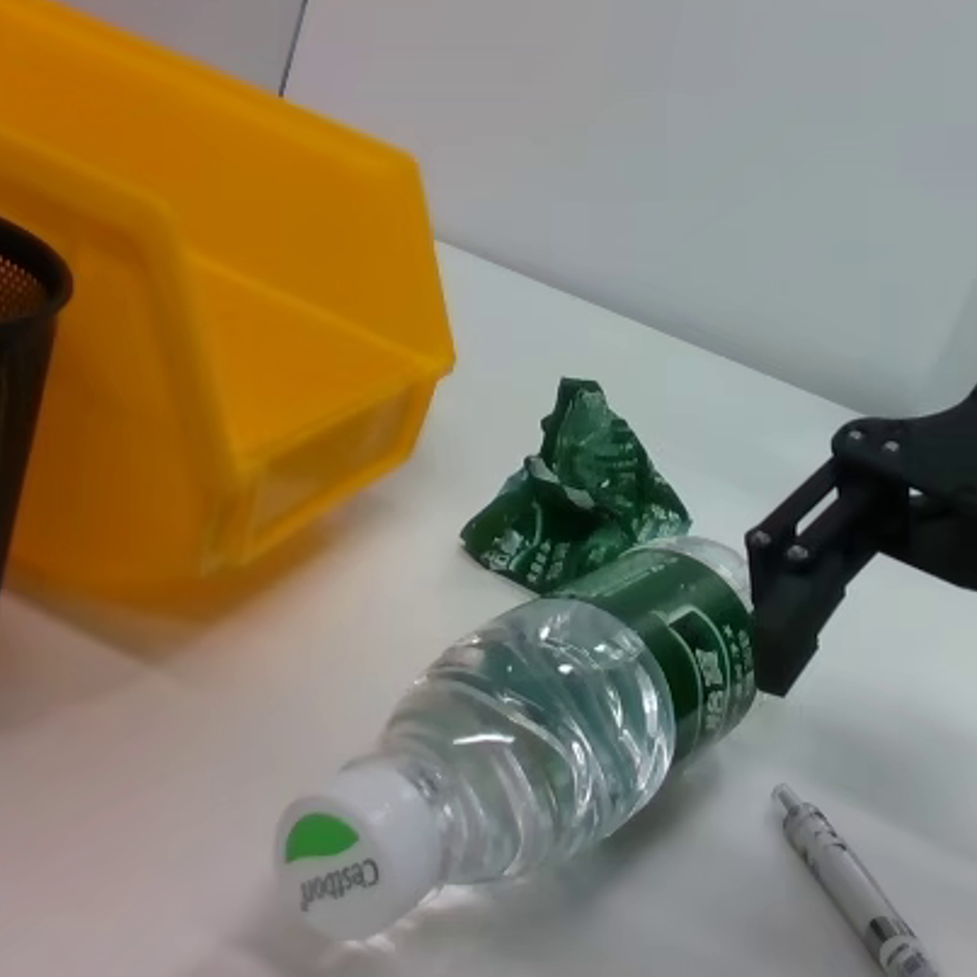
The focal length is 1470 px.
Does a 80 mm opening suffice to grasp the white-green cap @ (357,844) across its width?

yes

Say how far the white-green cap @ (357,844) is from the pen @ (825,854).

about 156 mm

